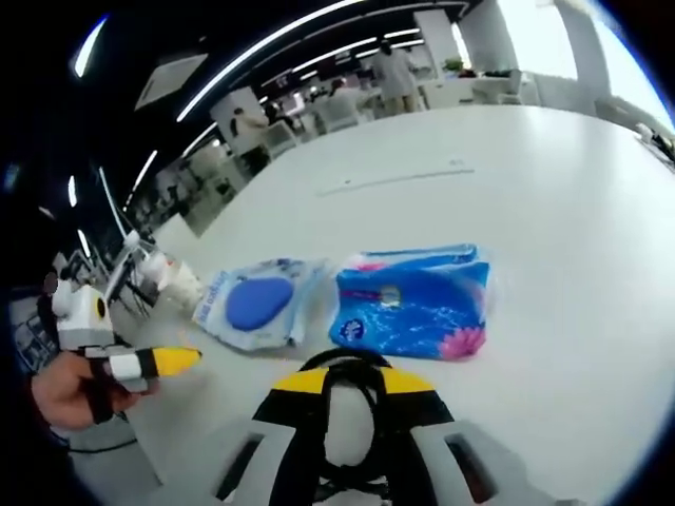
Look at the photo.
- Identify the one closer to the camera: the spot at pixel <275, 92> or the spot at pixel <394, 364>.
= spot at pixel <394, 364>
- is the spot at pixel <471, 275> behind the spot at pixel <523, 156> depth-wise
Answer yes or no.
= no
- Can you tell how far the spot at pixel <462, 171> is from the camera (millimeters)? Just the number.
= 300
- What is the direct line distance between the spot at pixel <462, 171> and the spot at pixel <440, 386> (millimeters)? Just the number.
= 311
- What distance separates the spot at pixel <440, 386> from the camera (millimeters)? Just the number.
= 129
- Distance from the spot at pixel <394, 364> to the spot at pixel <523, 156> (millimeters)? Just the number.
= 402
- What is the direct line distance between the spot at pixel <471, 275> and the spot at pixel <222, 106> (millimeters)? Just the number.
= 4190
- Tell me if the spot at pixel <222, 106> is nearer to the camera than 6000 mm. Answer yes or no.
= yes
